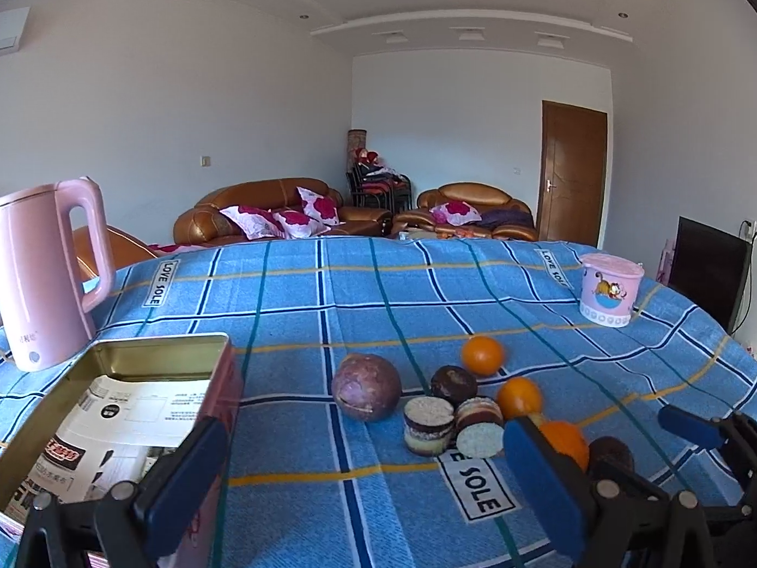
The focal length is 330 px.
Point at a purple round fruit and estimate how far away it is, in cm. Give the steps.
Location: (366, 387)
Endpoints: (335, 371), (398, 403)
Size in the image = √((398 - 335)² + (403 - 371)²) = 71 px
Actual size ≈ 4.8 cm
Distance = focal length · actual size / size in the image = 330 · 4.8 / 71 = 22.3 cm
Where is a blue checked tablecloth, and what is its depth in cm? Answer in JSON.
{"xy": [374, 289], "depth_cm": 42.6}
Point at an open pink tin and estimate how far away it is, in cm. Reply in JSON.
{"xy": [102, 420], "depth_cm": 20.4}
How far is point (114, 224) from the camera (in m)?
1.756
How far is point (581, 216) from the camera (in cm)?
343.0
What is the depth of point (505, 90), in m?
3.162
